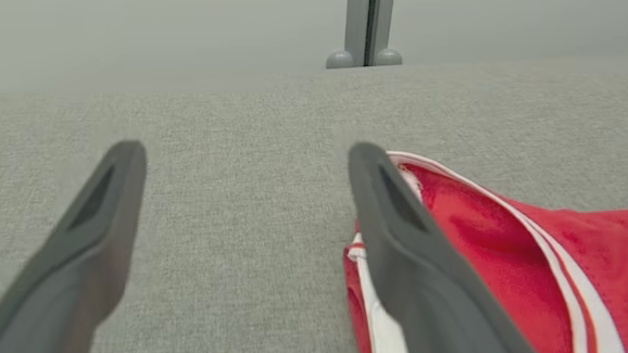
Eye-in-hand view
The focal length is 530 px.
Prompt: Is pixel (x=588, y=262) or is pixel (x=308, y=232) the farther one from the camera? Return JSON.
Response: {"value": "pixel (x=308, y=232)"}

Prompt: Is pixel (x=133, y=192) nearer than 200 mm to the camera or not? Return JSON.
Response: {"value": true}

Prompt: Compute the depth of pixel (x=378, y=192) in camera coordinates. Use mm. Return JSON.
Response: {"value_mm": 93}

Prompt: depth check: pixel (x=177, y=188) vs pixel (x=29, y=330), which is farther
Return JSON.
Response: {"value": "pixel (x=177, y=188)"}

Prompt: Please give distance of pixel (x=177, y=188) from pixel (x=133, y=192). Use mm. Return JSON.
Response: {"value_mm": 238}

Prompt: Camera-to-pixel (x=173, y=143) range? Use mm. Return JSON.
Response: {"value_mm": 358}

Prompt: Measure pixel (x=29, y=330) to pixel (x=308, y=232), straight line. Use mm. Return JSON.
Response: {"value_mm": 228}

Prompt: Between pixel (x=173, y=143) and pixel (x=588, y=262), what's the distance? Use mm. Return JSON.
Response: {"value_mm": 249}

